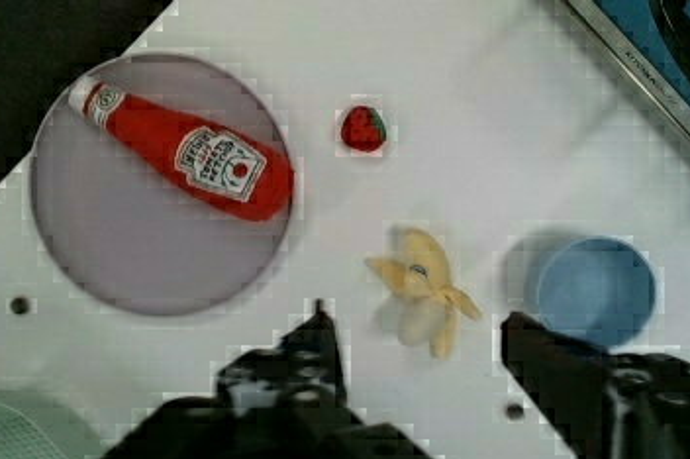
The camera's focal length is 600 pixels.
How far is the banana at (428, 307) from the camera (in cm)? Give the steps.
True size ≈ 11.3 cm
Opposite edges: (392, 244), (451, 346)
Size in the image = √((451 − 392)² + (346 − 244)²) = 118 px
Distance = focal length × true size / size in the image = 600 × 11.3 / 118 = 57.5 cm
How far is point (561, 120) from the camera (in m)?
0.583
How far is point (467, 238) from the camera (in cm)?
58.0
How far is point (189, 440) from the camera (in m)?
0.093
